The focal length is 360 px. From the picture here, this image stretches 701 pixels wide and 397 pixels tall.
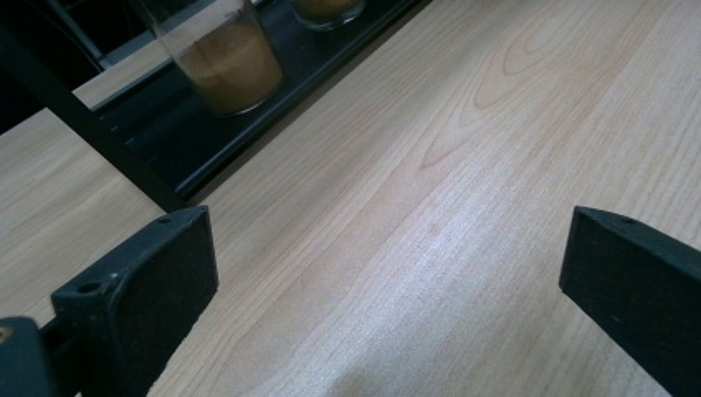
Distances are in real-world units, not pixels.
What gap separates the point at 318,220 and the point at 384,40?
0.511 feet

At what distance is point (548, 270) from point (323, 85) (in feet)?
0.558

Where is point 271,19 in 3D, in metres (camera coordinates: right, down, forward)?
(-0.066, -0.152, 0.301)

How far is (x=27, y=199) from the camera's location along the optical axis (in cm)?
24.1

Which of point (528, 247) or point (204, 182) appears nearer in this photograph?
point (528, 247)

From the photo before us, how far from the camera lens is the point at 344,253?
131 millimetres

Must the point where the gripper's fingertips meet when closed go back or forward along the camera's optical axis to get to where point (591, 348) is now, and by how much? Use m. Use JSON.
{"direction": "back", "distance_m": 0.027}

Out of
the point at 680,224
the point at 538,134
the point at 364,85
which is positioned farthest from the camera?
the point at 364,85

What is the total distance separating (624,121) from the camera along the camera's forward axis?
5.12 inches

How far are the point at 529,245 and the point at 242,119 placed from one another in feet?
0.513

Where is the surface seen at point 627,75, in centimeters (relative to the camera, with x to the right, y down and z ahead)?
(11.3, -5.1, 14.6)

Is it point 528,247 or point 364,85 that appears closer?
point 528,247

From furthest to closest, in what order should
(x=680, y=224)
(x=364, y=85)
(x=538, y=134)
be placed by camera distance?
(x=364, y=85), (x=538, y=134), (x=680, y=224)

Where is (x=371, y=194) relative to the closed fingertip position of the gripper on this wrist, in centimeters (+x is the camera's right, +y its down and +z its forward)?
(-0.1, -1.0, 3.5)

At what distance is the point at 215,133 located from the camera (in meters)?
0.198

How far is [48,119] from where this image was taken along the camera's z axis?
334mm

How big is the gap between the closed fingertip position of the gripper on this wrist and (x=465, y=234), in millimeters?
30

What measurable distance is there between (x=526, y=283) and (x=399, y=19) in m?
0.216

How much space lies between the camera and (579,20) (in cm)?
18.7

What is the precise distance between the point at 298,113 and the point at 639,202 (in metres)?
0.167

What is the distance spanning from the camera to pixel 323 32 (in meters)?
0.249

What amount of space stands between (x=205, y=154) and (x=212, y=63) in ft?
0.152

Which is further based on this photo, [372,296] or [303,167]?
[303,167]

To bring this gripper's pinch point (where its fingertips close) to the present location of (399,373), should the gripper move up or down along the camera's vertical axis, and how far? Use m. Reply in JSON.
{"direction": "down", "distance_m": 0.040}

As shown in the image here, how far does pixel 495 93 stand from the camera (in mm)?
168

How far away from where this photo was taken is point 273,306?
0.125 metres

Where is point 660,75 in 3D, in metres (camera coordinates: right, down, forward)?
(0.121, -0.049, 0.139)
